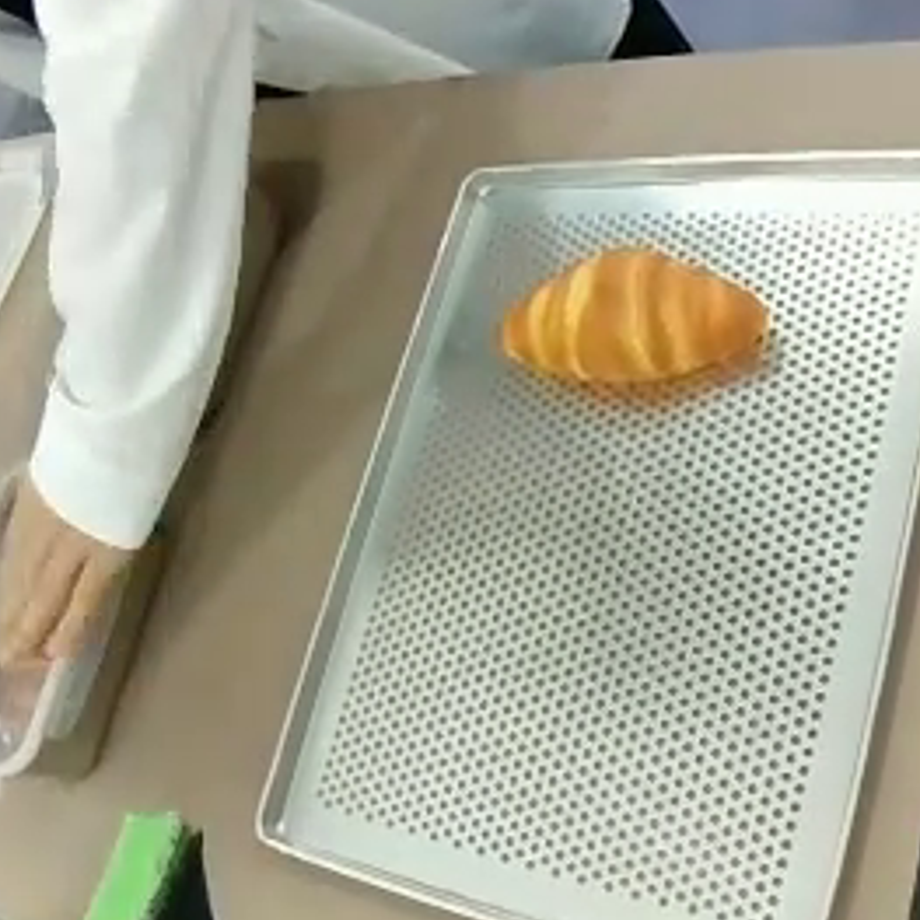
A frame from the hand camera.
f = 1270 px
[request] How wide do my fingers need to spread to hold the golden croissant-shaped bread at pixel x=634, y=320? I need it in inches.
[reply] I'd estimate 2.8 in.
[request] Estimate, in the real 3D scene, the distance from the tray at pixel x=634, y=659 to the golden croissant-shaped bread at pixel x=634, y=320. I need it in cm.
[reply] Close to 16.2 cm.
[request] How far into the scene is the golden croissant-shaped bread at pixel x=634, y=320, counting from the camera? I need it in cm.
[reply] I'd say 60.8 cm.
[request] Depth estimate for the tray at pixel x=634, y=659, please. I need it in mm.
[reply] Looks like 586 mm.
